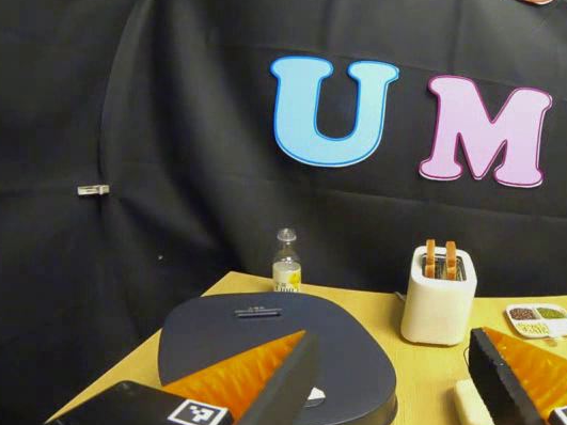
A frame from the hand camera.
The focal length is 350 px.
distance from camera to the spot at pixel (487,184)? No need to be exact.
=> approx. 755 mm
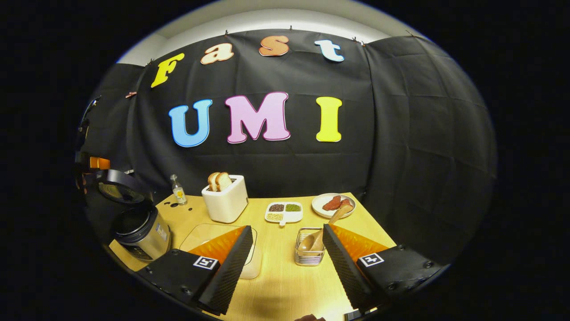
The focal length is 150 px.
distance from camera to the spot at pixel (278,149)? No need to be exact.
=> approx. 790 mm
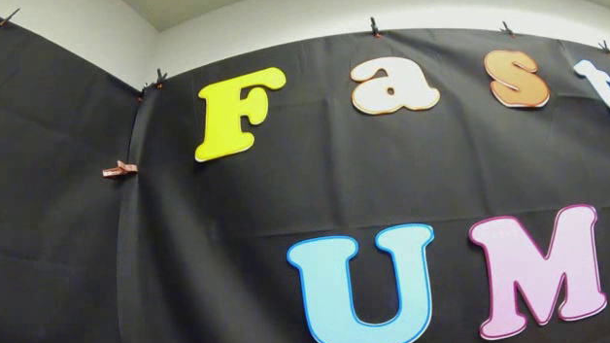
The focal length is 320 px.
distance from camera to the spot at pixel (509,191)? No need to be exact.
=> approx. 626 mm
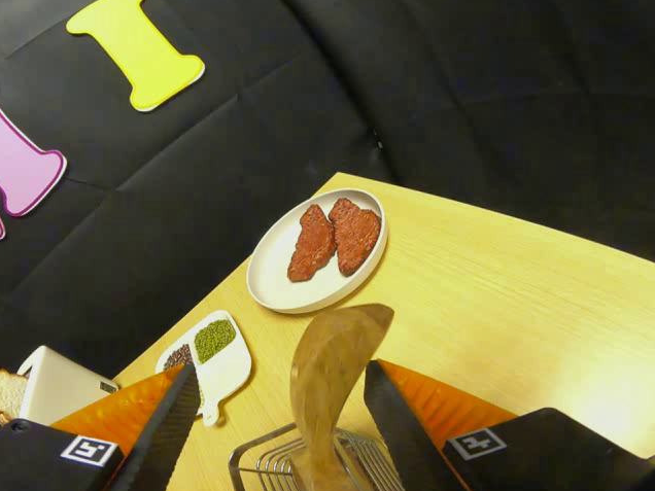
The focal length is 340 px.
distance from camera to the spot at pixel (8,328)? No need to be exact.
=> approx. 389 mm
